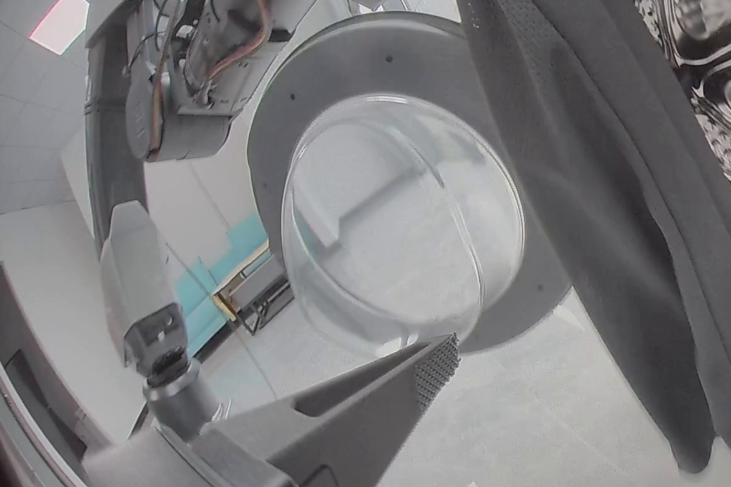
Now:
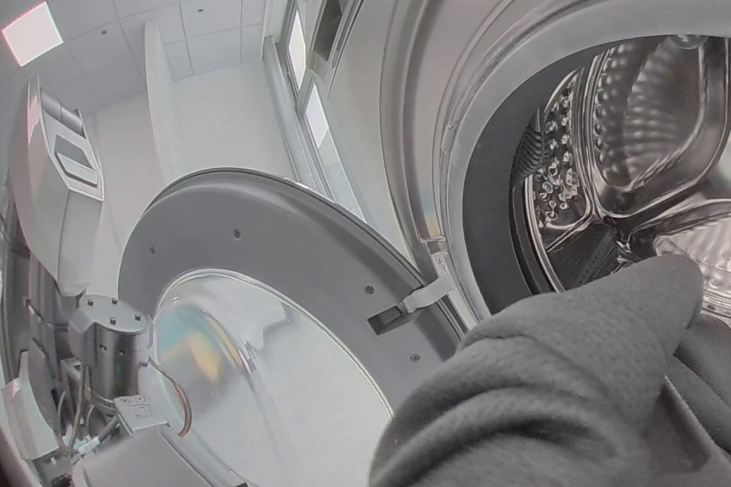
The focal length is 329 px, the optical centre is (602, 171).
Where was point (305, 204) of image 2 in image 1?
[449, 31]
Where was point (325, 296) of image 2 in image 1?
[469, 104]
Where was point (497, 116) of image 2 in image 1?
out of view
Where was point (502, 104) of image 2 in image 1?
out of view
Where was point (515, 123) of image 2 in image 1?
out of view
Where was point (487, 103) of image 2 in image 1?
out of view
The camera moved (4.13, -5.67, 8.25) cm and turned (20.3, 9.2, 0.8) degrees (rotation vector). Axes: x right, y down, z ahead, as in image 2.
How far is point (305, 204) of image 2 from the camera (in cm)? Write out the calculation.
Same point in image 1: (449, 31)
Lens distortion: too large to triangulate
Depth by eye ~ 20.6 cm
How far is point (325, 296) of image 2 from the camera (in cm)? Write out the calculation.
Same point in image 1: (469, 104)
Lens distortion: too large to triangulate
Depth by eye ~ 20.2 cm
